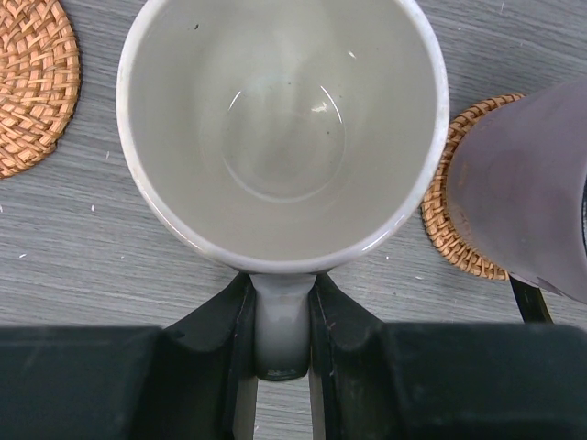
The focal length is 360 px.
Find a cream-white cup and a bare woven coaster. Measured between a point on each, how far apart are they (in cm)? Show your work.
Cream-white cup: at (284, 124), depth ~ 14.8 cm
Bare woven coaster: at (39, 55), depth ~ 15.9 cm
Offset in the image plane ~ 11.5 cm
Depth offset = 15.9 - 14.8 = 1.1 cm
Distance = sqrt(offset in the image plane**2 + depth offset**2) = sqrt(11.5**2 + 1.1**2) = 11.6 cm
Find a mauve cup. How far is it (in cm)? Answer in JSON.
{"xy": [518, 167], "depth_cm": 12.4}
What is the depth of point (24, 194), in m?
0.173
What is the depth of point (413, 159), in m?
0.093
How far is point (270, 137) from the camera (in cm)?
14.9
